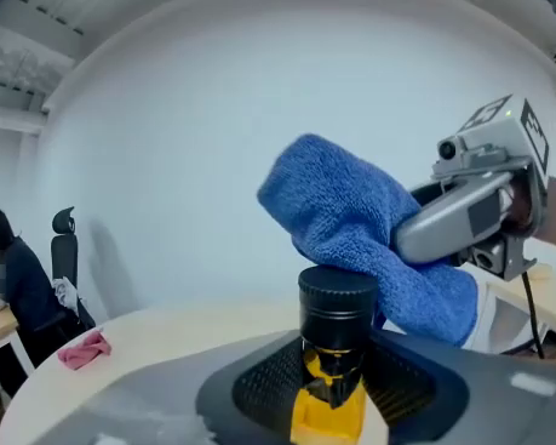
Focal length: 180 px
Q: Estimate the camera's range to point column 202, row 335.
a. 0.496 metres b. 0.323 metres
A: a
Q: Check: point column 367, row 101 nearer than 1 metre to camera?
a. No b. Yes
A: b
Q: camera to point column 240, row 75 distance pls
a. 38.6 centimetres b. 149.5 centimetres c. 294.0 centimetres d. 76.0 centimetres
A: d
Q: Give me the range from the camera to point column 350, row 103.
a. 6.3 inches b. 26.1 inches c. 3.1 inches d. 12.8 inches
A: b
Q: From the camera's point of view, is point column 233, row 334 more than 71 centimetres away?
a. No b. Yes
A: a
